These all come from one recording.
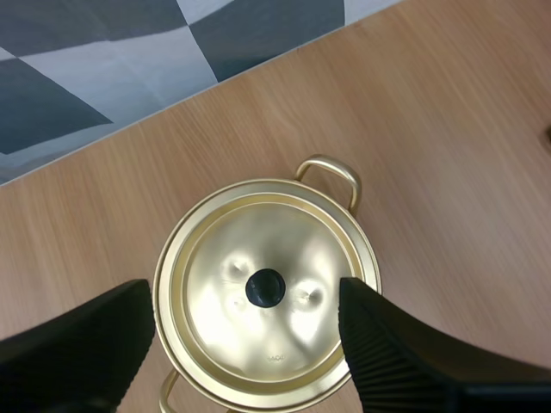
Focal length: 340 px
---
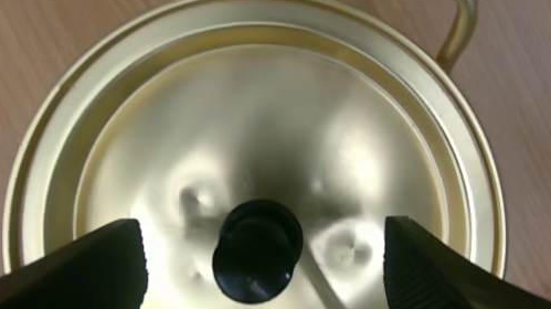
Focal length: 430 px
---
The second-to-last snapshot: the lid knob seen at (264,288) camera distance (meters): 0.226
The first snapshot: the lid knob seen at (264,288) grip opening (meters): 0.029
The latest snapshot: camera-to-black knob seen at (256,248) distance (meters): 0.124
